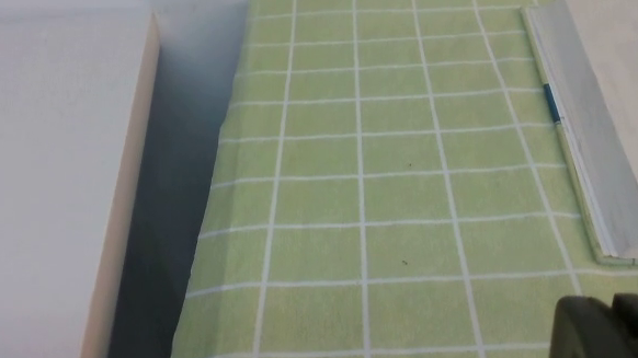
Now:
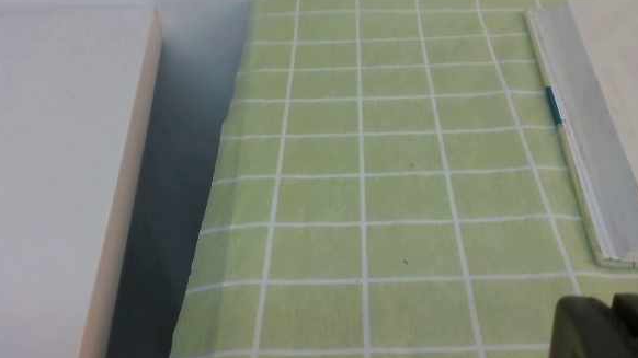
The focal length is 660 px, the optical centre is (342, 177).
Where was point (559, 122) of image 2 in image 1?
[557, 119]
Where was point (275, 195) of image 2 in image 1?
[274, 197]
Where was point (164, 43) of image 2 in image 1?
[162, 47]
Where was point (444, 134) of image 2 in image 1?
[442, 133]
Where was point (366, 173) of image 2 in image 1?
[365, 174]
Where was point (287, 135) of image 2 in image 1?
[285, 137]
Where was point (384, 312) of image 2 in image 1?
[384, 313]
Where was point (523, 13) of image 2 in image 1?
[520, 10]
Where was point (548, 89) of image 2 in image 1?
[546, 86]
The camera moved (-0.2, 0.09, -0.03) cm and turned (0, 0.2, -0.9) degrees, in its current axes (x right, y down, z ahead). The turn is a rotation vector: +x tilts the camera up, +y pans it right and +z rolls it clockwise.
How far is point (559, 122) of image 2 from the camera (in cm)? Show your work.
Match in image 1: (557, 119)
Lens distortion: small
With the camera's turn undone = (557, 119) rotated by (0, -0.2, 0.9) degrees = (555, 122)
Shift in x = 555 - 559 = -4 px, too small to triangulate
Estimated depth ~ 40.6 cm
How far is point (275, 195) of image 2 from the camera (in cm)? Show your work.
Match in image 1: (274, 197)
Lens distortion: small
With the camera's turn undone = (274, 197) rotated by (0, -0.2, 0.9) degrees = (271, 196)
Shift in x = 271 - 275 = -4 px, too small to triangulate
Estimated depth ~ 36.3 cm
